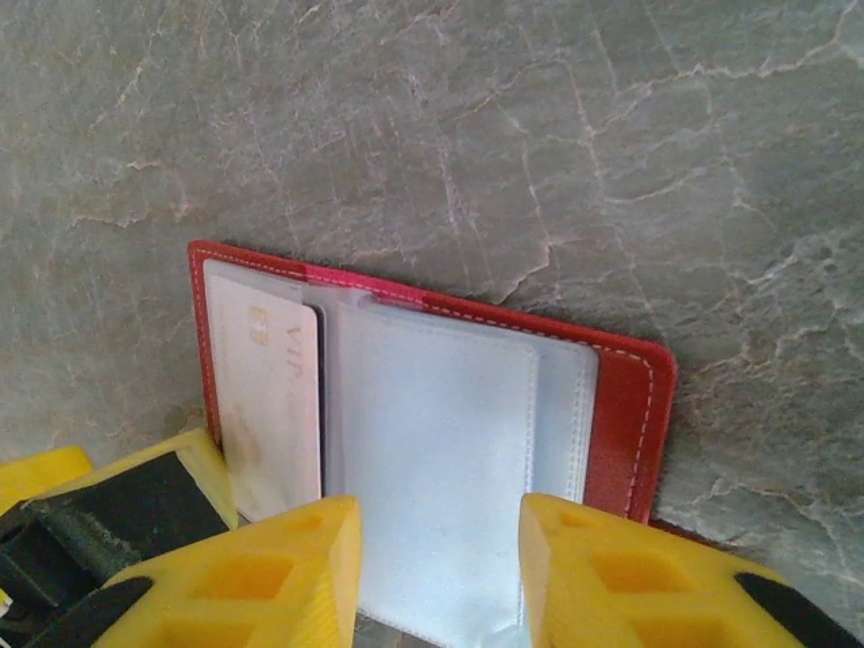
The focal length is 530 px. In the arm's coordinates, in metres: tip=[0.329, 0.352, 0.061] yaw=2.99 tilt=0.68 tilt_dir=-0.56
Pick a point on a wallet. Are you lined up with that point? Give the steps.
Wallet: pixel (434, 405)
Going straight down, the gripper lands at: (534, 445)
Offset right in the image ≈ -0.027 m
Offset up in the image ≈ 0.004 m
Image right, in the arm's axes = (cos(yaw), sin(yaw)) = (cos(2.99), sin(2.99)) = (-0.989, 0.151)
Image up, in the arm's axes = (-sin(yaw), cos(yaw)) = (-0.151, -0.989)
Move = offset right * image right + offset up * image up = -0.027 * (-0.989, 0.151) + 0.004 * (-0.151, -0.989) = (0.026, -0.008) m
Target = tip + move = (0.329, 0.352) + (0.026, -0.008) = (0.355, 0.344) m
Distance to move = sqrt(0.026^2 + (-0.008)^2) = 0.027 m
Lined up (within 0.02 m)? 0.027 >= 0.02, so no
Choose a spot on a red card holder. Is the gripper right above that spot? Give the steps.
Red card holder: pixel (637, 370)
Going straight down, the gripper lands at: (534, 445)
Offset right in the image ≈ 0.022 m
Offset up in the image ≈ 0.022 m
Image right, in the arm's axes = (cos(yaw), sin(yaw)) = (cos(2.99), sin(2.99)) = (-0.989, 0.151)
Image up, in the arm's axes = (-sin(yaw), cos(yaw)) = (-0.151, -0.989)
Move = offset right * image right + offset up * image up = 0.022 * (-0.989, 0.151) + 0.022 * (-0.151, -0.989) = (-0.025, -0.018) m
Target = tip + move = (0.329, 0.352) + (-0.025, -0.018) = (0.304, 0.334) m
Distance to move = sqrt((-0.025)^2 + (-0.018)^2) = 0.031 m
Lined up (within 0.02 m)? 0.031 >= 0.02, so no
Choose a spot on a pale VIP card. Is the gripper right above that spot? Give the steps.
Pale VIP card: pixel (262, 331)
Going straight down, the gripper lands at: (534, 445)
Offset right in the image ≈ -0.091 m
Offset up in the image ≈ 0.017 m
Image right, in the arm's axes = (cos(yaw), sin(yaw)) = (cos(2.99), sin(2.99)) = (-0.989, 0.151)
Image up, in the arm's axes = (-sin(yaw), cos(yaw)) = (-0.151, -0.989)
Move = offset right * image right + offset up * image up = -0.091 * (-0.989, 0.151) + 0.017 * (-0.151, -0.989) = (0.087, -0.031) m
Target = tip + move = (0.329, 0.352) + (0.087, -0.031) = (0.416, 0.321) m
Distance to move = sqrt(0.087^2 + (-0.031)^2) = 0.092 m
Lined up (within 0.02 m)? 0.092 >= 0.02, so no
